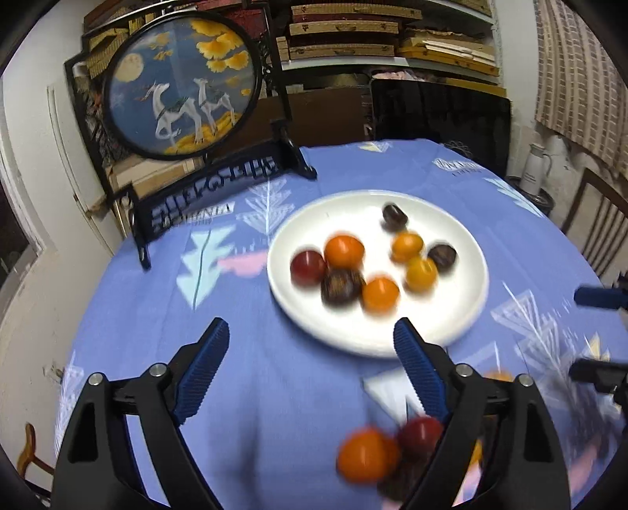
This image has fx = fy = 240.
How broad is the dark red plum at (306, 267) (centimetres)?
Around 3.7 cm

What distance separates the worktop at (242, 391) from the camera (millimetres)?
Around 193 mm

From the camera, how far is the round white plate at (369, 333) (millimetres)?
Around 217 mm

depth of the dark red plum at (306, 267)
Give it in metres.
Around 0.246 m

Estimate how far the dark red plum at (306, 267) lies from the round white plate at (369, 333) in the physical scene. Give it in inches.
Around 3.6 in

